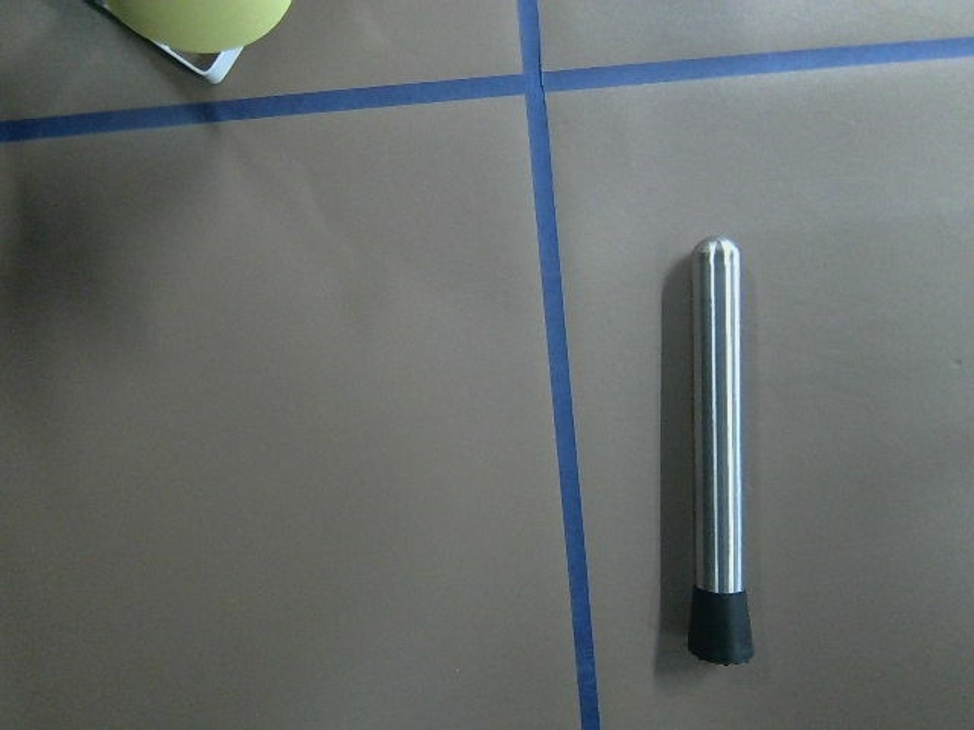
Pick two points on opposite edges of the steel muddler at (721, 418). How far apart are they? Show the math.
True size ≈ 20.8 cm
Edge pixels: (721, 238), (721, 663)
Apparent size = 663 - 238 = 425 px
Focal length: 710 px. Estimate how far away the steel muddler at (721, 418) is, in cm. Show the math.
Depth = focal length × true size / apparent size = 710 × 20.8 / 425 = 34.7 cm
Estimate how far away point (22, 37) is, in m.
0.332
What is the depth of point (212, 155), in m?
0.341
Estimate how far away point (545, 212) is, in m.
0.350
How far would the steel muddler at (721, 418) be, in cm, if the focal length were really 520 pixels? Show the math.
Depth = focal length × true size / apparent size = 520 × 20.8 / 425 = 25.4 cm
